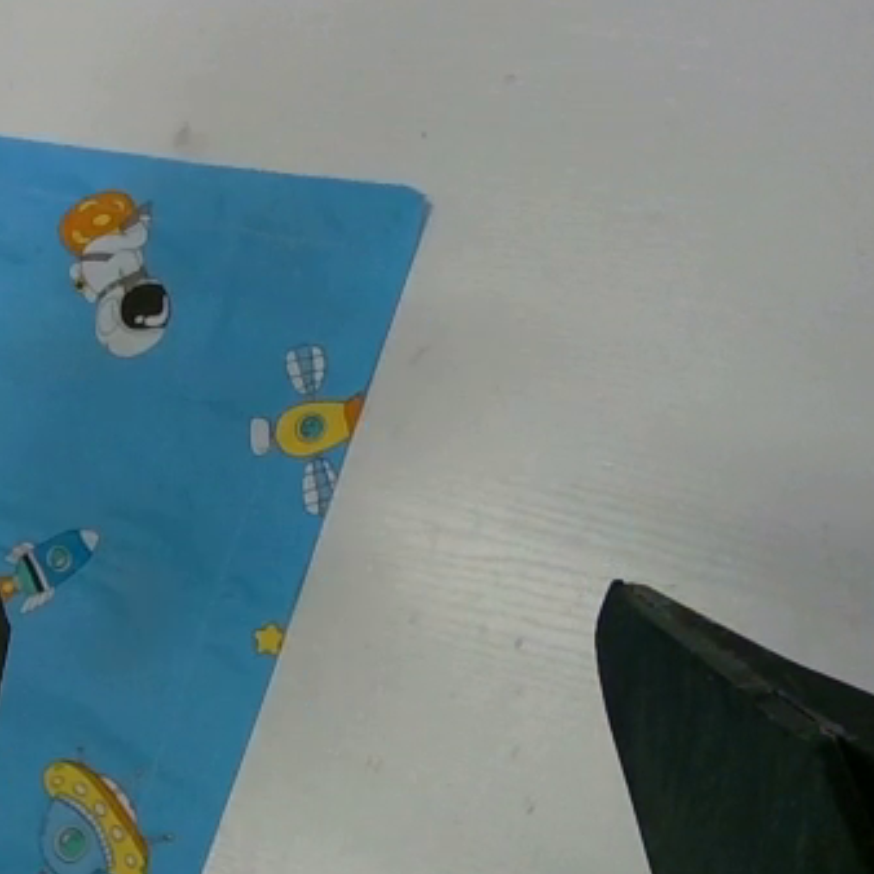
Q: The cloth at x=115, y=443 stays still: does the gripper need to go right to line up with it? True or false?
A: false
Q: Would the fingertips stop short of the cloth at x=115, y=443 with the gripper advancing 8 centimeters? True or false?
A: true
